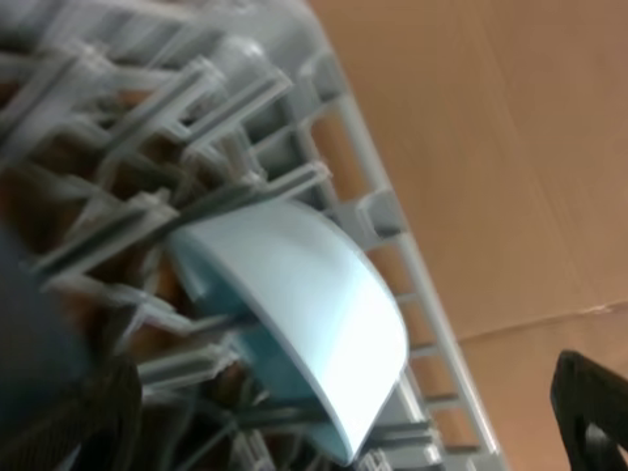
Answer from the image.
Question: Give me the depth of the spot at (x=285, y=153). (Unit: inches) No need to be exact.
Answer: 12 inches

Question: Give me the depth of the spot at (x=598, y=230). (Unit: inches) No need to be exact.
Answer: 13 inches

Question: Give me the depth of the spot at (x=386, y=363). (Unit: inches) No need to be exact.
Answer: 7 inches

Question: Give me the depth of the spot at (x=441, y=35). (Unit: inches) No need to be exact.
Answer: 14 inches

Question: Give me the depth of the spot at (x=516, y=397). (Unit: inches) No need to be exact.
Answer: 16 inches

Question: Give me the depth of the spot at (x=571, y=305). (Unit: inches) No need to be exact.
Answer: 14 inches

